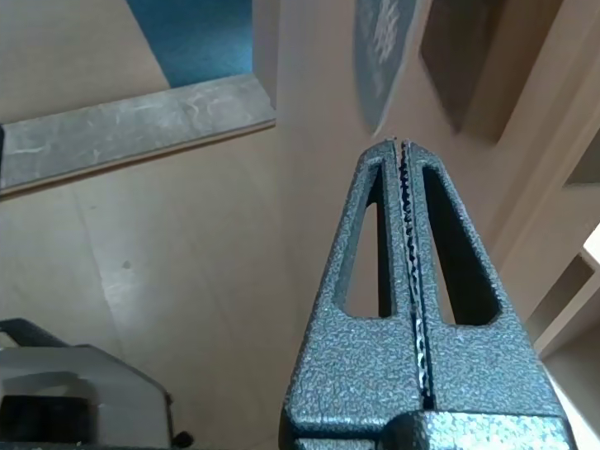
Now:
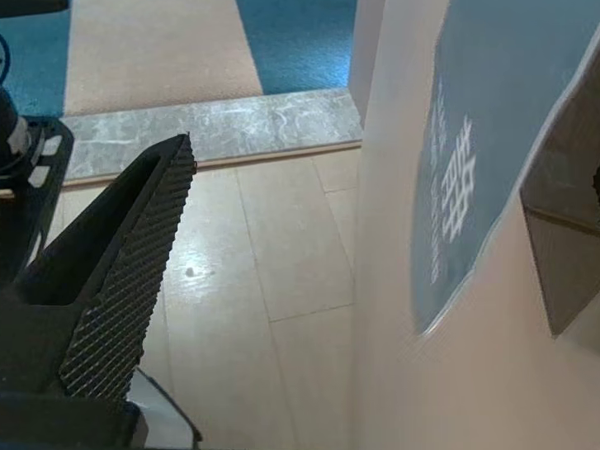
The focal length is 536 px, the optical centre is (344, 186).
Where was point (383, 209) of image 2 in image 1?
[306, 169]
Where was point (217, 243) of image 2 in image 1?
[149, 235]
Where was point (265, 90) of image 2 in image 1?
[171, 84]
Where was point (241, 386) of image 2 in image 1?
[196, 360]
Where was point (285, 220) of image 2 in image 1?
[213, 202]
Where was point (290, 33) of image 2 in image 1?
[186, 26]
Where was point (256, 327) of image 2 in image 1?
[201, 304]
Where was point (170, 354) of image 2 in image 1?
[120, 343]
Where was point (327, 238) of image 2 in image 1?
[255, 213]
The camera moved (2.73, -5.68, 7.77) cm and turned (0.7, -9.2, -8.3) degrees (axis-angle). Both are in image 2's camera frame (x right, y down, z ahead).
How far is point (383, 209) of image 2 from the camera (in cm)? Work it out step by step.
Match in image 1: (306, 169)
Lens distortion: small
Without the rotation = (306, 169) rotated by (-0.7, 9.2, 8.3) degrees = (394, 176)
Parallax in y = 176 - 209 = -33 px
Pixels from centre = 176 - 186 = -10 px
Depth = (focal length * move down - pixels from centre * move ahead) / parallax = (536 * (-5.68) - (-10) * 7.77) / (-33) = (-3044.48 - (-77.7)) / (-33) = -2966.78 / (-33) = 89.9 cm
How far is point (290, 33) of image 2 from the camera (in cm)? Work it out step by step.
Match in image 1: (186, 26)
Lens distortion: small
Without the rotation = (186, 26) rotated by (-0.7, 9.2, 8.3) degrees = (299, 23)
Parallax in y = 23 - 33 = -10 px
Pixels from centre = 23 - 186 = -163 px
Depth = (focal length * move down - pixels from centre * move ahead) / parallax = (536 * (-5.68) - (-163) * 7.77) / (-10) = (-3044.48 - (-1266.51)) / (-10) = -1777.97 / (-10) = 177.8 cm
